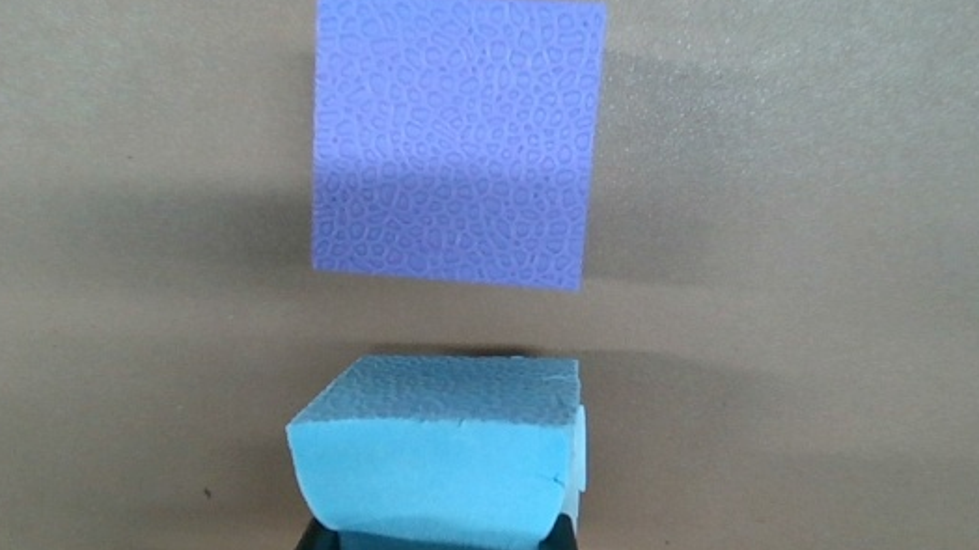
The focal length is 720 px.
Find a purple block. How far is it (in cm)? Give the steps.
Pixel: (459, 135)
Endpoints: (314, 130), (593, 147)
Size in pixels = √((593 − 314)² + (147 − 130)²) = 280 px
Physical size ≈ 5.8 cm
Distance from the camera = focal length × physical size ÷ size in pixels = 720 × 5.8 ÷ 280 = 14.9 cm
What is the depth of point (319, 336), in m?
0.22
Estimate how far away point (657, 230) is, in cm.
20.4
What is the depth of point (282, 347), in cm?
22.0
